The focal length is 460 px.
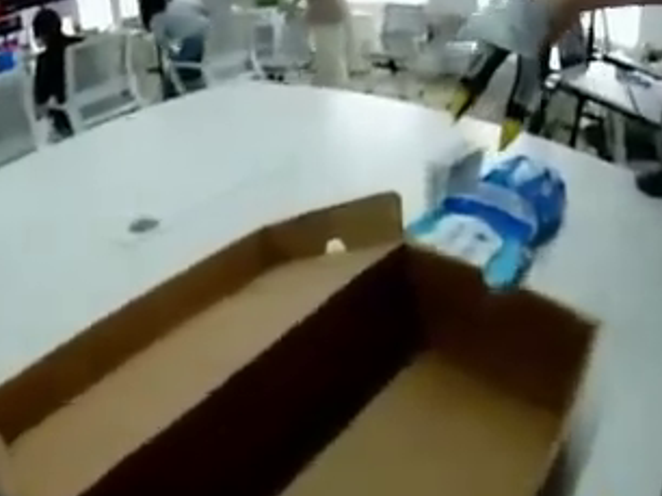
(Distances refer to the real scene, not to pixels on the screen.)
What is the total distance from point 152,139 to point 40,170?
0.238 metres

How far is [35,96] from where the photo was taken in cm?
213.7

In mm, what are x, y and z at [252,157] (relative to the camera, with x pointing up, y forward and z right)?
(148, 726, -125)

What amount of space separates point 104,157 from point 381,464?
760 mm

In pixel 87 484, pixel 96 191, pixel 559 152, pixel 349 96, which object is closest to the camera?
pixel 87 484

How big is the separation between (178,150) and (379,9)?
4346 millimetres

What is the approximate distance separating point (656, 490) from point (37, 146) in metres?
2.238

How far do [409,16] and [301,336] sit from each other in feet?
15.328

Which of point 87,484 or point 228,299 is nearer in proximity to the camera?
point 87,484

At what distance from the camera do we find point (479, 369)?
0.332m

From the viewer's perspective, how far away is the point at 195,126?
2.924ft

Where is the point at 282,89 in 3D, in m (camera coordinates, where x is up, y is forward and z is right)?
(0.413, 1.138, -0.119)

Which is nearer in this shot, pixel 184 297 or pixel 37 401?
pixel 37 401

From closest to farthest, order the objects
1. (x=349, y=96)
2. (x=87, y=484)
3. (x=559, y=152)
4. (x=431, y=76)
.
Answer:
(x=87, y=484)
(x=559, y=152)
(x=349, y=96)
(x=431, y=76)

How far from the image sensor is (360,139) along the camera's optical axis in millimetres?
789

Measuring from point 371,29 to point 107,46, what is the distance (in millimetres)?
2904

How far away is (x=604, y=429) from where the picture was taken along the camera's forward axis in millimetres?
285

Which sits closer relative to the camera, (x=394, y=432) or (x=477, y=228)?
(x=394, y=432)

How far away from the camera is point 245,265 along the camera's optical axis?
0.418 meters

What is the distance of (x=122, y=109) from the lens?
2.444m

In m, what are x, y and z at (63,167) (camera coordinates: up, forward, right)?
(0.168, 0.761, -0.503)

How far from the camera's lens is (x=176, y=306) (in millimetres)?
364

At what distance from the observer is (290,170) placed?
672 mm
